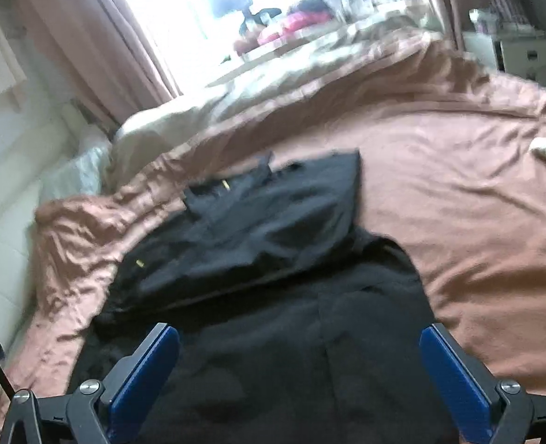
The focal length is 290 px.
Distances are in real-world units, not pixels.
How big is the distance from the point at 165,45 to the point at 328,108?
127.3 centimetres

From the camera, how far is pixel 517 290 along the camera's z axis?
0.208 metres

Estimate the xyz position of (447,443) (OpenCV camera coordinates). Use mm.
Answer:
(121, 158, 134)

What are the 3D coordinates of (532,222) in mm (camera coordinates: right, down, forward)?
(309, -5, 248)

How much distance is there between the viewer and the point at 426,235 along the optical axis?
32.2 cm

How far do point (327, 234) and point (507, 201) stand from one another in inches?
10.06

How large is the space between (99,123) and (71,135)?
0.203 meters

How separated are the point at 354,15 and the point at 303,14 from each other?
0.302 m

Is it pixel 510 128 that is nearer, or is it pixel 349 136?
pixel 510 128

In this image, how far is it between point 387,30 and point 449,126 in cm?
58.1

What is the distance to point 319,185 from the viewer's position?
483 millimetres

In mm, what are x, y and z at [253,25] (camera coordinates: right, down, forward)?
(-162, -1339, 1672)

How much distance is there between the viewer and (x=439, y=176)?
1.300 ft

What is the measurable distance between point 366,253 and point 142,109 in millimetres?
1567

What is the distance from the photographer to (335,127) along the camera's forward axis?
0.669m

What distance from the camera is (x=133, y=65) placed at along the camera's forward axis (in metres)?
1.273

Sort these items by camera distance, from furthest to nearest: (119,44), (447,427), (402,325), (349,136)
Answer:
(119,44), (349,136), (402,325), (447,427)

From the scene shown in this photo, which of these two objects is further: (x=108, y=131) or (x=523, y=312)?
(x=108, y=131)

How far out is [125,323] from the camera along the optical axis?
1.422ft

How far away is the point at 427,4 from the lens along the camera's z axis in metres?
1.054

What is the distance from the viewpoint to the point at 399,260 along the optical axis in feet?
0.989

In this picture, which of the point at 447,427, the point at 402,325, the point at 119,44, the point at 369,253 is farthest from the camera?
the point at 119,44

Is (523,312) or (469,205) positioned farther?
(469,205)
